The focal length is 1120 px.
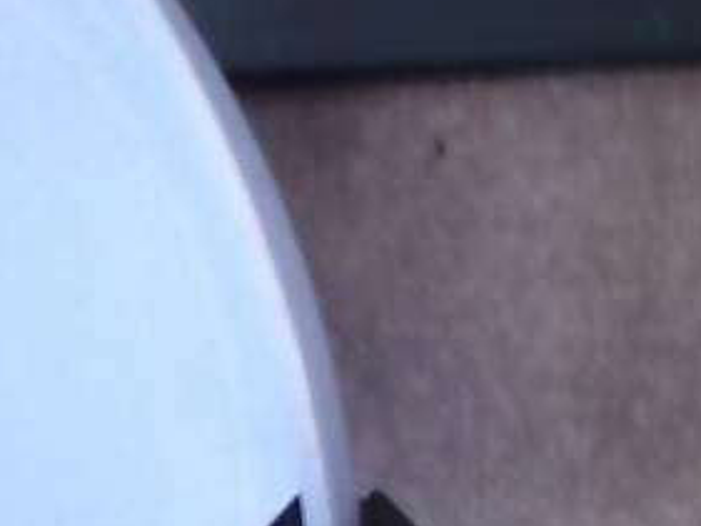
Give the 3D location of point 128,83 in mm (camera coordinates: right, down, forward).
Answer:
(-26, -21, 132)

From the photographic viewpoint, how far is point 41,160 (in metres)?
0.147

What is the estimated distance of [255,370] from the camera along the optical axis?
0.131 meters

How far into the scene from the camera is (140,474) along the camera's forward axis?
0.147 metres

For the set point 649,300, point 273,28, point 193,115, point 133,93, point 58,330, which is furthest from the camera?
point 273,28

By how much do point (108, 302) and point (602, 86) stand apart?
6.46 inches

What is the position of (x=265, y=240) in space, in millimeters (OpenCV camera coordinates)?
(-7, -2, 96)

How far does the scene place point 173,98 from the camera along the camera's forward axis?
96mm

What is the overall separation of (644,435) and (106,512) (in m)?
0.137

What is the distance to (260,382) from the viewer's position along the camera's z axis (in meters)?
0.131

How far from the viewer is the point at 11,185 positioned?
0.152 meters

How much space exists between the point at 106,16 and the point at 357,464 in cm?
17.0

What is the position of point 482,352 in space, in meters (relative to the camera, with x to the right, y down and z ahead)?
(0.032, 0.022, 0.271)

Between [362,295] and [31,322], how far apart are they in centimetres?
14.3

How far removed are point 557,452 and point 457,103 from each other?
92mm

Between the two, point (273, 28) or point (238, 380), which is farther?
point (273, 28)

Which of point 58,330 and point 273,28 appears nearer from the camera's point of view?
point 58,330

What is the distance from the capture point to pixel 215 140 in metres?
0.096

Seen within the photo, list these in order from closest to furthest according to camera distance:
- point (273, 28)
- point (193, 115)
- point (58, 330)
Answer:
point (193, 115) < point (58, 330) < point (273, 28)

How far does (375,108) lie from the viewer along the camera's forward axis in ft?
0.987

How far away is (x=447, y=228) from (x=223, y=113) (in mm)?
189

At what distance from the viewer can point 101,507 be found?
6.04 inches

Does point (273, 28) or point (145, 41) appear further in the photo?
point (273, 28)
